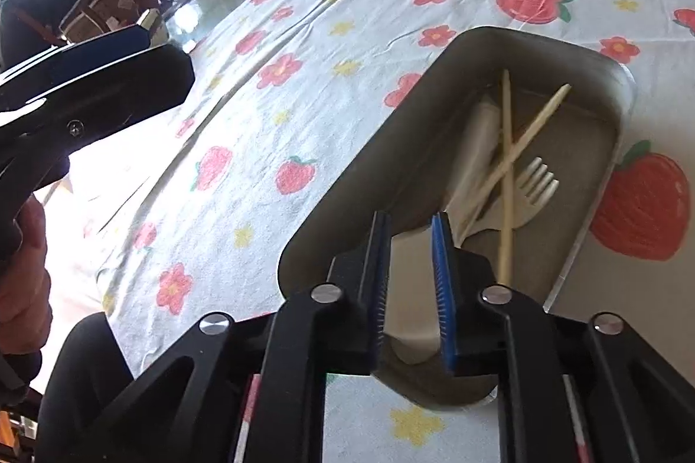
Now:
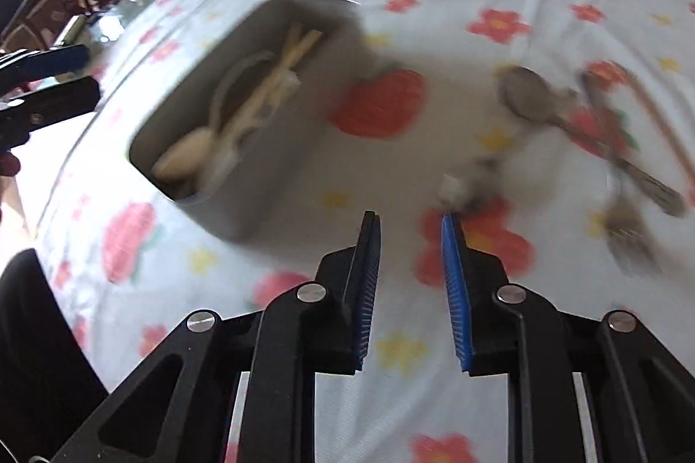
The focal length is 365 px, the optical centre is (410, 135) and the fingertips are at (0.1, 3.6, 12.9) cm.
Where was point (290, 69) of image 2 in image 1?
[531, 144]
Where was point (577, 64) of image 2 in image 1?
out of view
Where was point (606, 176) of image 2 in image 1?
out of view
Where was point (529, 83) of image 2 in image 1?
out of view
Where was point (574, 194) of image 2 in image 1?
out of view
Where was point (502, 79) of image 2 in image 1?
out of view
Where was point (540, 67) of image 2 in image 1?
out of view
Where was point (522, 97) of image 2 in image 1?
out of view
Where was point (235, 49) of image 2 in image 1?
[433, 98]
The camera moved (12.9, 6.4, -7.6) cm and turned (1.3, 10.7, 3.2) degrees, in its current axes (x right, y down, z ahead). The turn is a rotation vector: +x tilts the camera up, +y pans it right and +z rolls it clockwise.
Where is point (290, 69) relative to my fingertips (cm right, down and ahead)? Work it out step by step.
In image 1: (531, 144)
Lens distortion: small
With the camera's turn undone = (531, 144) rotated by (-1.3, -10.7, -3.2) degrees = (460, 147)
Disparity in x = 460 - 290 = 170 px
Pixels from centre = 460 - 410 = 50 px
Depth = (focal length × move right - pixels from centre × move ahead) / disparity = (365 × 12.9 - 50 × (-7.6)) / 170 = (4708.5 - (-380)) / 170 = 5088.5 / 170 = 29.9 cm
Right of the camera ≈ -10.3 cm
Down from the camera ≈ -5.7 cm
From the fingertips = (right, down, depth) - fingertips = (-10.3, -5.7, 29.9) - (0.1, 3.6, 12.9) = (-10.4, -9.3, 17.0) cm
Between the fingers? no
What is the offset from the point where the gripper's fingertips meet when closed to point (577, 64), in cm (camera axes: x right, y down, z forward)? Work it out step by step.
In image 1: out of view, so can't triangulate
Depth ≈ 28.1 cm
Right of the camera ≈ 14.1 cm
Down from the camera ≈ -6.0 cm
From the fingertips = (right, down, depth) - fingertips = (14.1, -6.0, 28.1) - (0.1, 3.6, 12.9) = (14.0, -9.6, 15.2) cm
Between the fingers? no
